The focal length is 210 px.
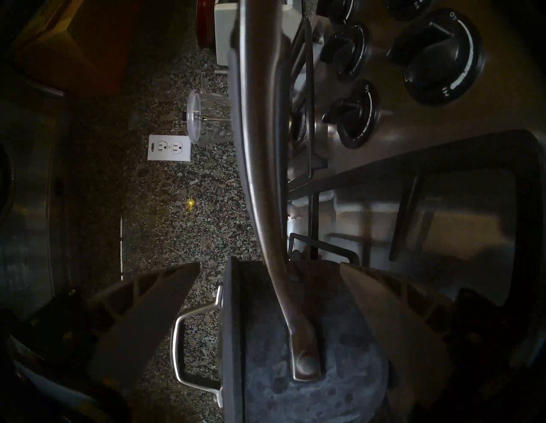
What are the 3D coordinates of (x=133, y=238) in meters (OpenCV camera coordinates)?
(-0.350, 0.073, 0.504)

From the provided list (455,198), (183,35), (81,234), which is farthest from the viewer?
(183,35)

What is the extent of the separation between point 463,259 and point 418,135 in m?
0.084

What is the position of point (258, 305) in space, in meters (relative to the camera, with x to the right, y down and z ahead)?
(-0.007, 0.055, 0.118)

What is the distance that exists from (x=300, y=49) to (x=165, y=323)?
0.436 meters

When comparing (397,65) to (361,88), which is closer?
(397,65)

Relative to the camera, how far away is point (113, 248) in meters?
0.493

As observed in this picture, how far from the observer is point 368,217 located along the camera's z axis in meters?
0.179

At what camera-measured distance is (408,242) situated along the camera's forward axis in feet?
0.436

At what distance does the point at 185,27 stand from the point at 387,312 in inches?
31.94

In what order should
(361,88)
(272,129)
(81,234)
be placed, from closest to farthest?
(272,129) < (361,88) < (81,234)

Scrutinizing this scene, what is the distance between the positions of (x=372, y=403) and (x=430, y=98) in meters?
0.189

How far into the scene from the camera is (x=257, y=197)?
72 mm

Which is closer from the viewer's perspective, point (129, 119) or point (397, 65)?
point (397, 65)

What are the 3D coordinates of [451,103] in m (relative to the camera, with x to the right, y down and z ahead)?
(0.104, -0.061, 0.098)

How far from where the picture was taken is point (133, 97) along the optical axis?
0.507 meters

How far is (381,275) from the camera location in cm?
8.6

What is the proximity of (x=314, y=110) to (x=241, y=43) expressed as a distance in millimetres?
276

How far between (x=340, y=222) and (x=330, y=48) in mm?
195

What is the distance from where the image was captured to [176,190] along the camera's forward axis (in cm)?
52.6

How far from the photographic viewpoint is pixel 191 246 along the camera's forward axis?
0.530 meters

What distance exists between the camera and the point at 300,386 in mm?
97

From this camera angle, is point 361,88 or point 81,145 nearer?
point 361,88
